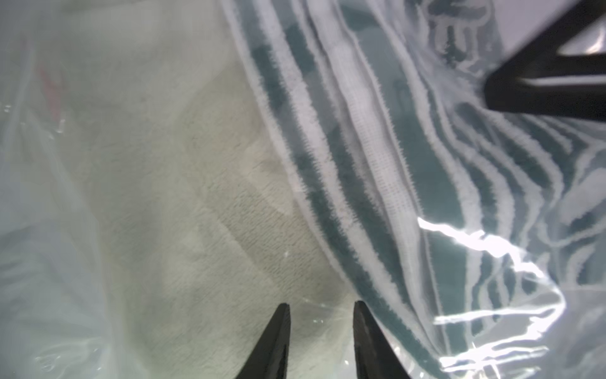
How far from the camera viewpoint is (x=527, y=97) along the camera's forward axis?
0.291ft

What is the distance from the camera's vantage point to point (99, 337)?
13.8cm

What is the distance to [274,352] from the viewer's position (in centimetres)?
6.7

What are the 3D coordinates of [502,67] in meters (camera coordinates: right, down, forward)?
(0.082, -0.050, 0.092)

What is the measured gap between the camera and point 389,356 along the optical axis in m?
0.064

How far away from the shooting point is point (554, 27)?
75 mm

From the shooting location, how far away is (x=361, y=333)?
77 mm

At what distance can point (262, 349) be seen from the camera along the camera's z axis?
6.7 cm

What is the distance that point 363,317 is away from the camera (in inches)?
3.20

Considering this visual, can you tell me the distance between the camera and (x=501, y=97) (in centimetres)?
9.6
